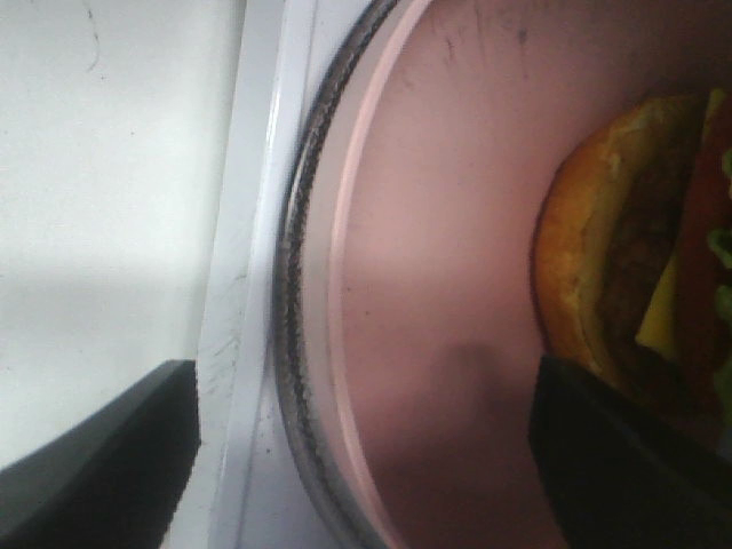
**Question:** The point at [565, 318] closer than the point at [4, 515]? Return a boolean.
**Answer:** false

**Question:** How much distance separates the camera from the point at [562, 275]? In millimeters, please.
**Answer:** ~177mm

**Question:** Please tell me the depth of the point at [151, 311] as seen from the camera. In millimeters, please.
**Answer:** ~179mm

